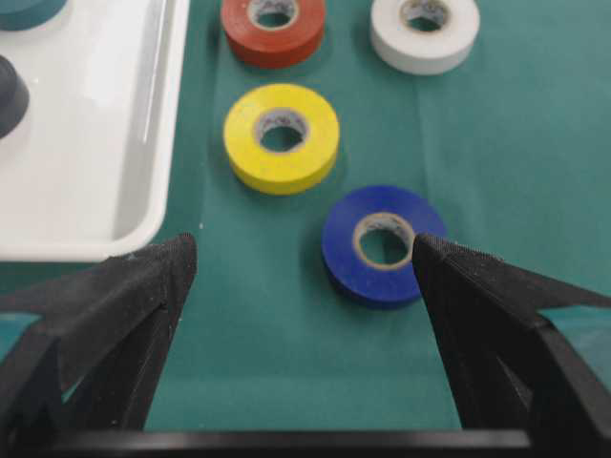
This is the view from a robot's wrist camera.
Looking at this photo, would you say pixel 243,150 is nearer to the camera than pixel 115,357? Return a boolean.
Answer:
False
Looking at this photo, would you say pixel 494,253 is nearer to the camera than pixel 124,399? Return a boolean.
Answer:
False
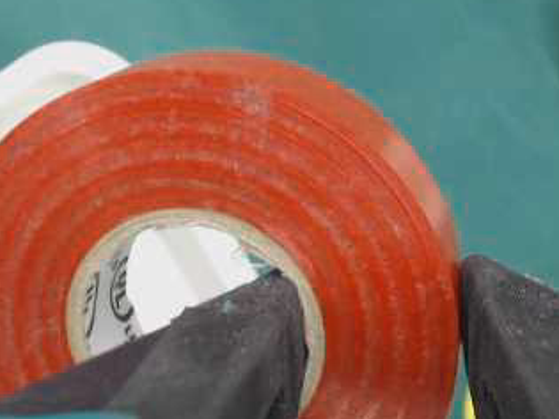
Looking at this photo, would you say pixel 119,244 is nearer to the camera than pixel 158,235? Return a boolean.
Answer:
True
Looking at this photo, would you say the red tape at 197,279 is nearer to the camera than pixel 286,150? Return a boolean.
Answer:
False
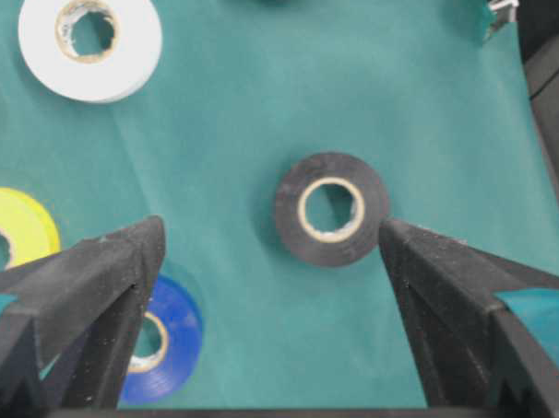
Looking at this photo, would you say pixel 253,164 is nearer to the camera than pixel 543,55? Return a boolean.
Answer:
True
